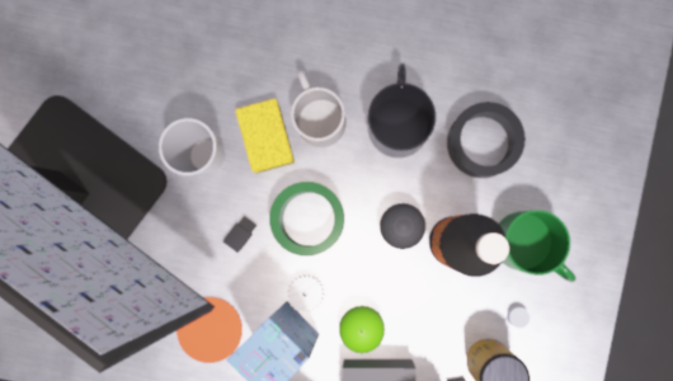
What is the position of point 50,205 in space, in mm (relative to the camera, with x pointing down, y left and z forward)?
(16, 319, 761)

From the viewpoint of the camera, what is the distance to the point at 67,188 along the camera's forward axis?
92.9cm

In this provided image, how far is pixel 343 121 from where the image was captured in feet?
2.986

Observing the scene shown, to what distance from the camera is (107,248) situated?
0.756m

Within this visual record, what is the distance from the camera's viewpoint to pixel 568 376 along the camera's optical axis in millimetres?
953

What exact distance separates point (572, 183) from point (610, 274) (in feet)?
0.472

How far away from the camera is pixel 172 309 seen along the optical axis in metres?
0.711

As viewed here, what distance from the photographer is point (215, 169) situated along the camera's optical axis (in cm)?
96.8

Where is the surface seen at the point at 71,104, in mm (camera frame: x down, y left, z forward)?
(-125, 385, 996)

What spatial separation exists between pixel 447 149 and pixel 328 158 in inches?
6.91

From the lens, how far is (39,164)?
3.259 feet

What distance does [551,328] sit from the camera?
95.8 cm

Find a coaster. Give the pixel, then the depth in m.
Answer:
[212, 333], 0.975 m

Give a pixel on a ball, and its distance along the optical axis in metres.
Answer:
(403,226), 0.909 metres
